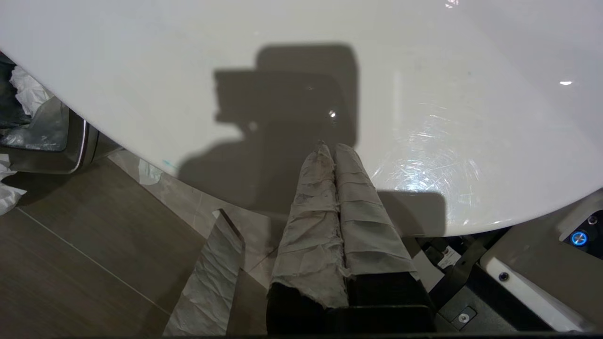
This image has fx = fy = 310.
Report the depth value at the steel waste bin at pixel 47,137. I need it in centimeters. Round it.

45 centimeters.

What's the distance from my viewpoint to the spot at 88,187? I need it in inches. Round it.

25 inches.

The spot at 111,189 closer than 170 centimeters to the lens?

Yes.

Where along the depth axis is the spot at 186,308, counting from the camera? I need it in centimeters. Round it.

46 centimeters.

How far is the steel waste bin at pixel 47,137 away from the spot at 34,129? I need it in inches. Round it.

1 inch.

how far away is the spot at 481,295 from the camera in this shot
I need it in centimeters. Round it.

36 centimeters.

